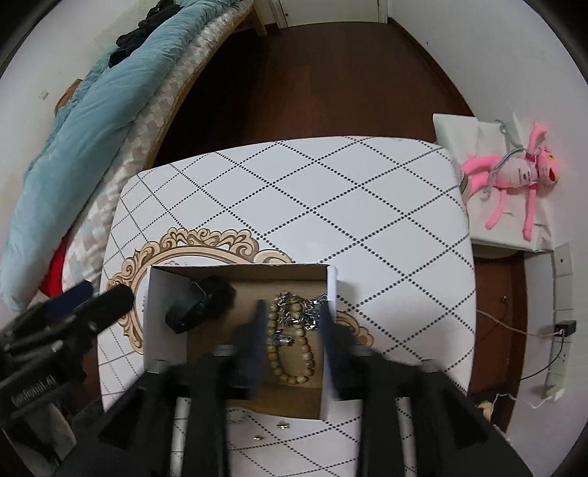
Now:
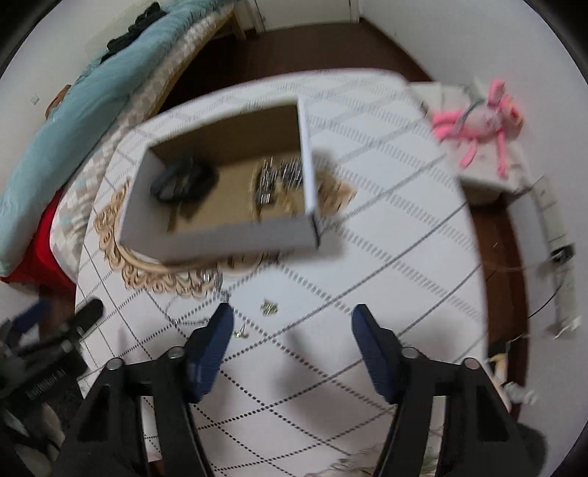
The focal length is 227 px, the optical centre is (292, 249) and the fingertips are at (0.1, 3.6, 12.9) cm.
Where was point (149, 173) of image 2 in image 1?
[162, 294]
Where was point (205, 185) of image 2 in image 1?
[223, 305]
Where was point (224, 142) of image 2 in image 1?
[244, 272]
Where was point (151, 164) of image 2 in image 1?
[164, 284]
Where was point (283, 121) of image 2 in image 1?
[311, 270]
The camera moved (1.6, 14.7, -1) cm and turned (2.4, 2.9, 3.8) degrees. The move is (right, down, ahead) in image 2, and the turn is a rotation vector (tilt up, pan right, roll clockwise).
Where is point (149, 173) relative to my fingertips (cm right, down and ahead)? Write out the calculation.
Same point in image 1: (162, 294)
Lens distortion: too large to triangulate
Depth by eye ≈ 20.1 cm
Right of the camera ≈ -15.6 cm
Down from the camera ≈ -8.2 cm
From the fingertips = (right, down, depth) - fingertips = (-15.6, -8.2, 20.1) - (0.1, 3.6, 12.9) = (-15.7, -11.8, 7.2) cm
Is that point where the fingertips would close? no
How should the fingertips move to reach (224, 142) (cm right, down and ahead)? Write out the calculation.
Same point in image 1: (244, 272)
Lens distortion: too large to triangulate
Depth by eye ≈ 21.2 cm
Right of the camera ≈ -7.1 cm
Down from the camera ≈ -11.2 cm
From the fingertips = (right, down, depth) - fingertips = (-7.1, -11.2, 21.2) - (0.1, 3.6, 12.9) = (-7.2, -14.8, 8.3) cm
Is that point where the fingertips would close? no
